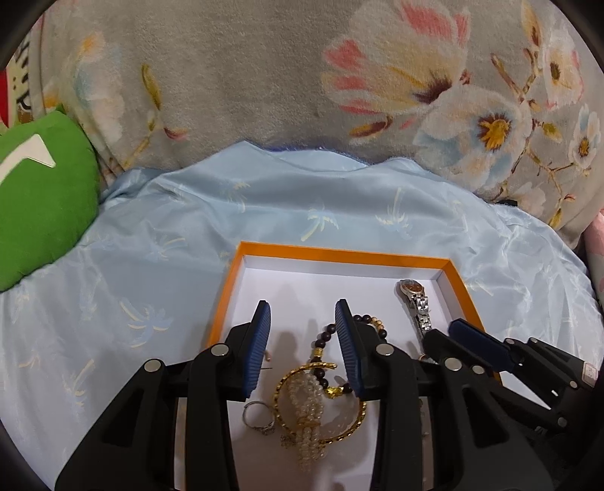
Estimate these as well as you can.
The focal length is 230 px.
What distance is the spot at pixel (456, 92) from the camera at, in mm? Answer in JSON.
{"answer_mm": 198}
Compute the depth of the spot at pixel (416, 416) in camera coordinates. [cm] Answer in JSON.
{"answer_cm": 4.4}
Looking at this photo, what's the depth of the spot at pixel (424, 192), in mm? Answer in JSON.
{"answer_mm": 232}
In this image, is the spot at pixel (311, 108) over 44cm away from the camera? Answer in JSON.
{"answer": false}
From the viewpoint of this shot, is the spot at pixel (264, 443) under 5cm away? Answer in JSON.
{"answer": false}
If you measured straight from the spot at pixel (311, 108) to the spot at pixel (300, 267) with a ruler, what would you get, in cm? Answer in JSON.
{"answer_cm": 18.8}
